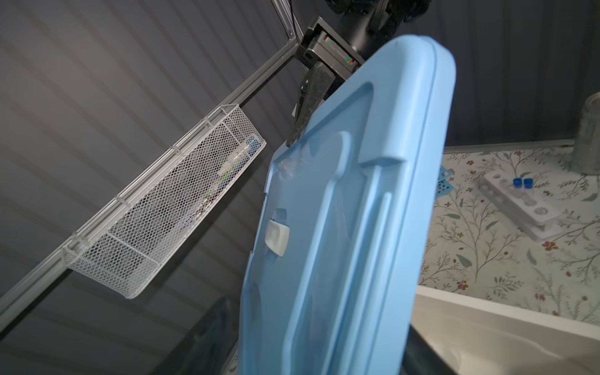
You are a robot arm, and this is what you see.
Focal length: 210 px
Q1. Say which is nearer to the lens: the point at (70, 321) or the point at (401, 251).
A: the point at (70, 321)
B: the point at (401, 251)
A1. B

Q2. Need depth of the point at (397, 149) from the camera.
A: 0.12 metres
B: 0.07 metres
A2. B

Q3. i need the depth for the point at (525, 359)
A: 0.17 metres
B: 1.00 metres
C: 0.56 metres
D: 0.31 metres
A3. D

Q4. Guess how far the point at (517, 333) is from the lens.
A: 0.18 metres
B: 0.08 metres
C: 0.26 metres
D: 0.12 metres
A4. C

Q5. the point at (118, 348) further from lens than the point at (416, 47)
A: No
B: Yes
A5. B

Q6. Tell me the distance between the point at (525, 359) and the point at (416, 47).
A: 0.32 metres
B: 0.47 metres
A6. B

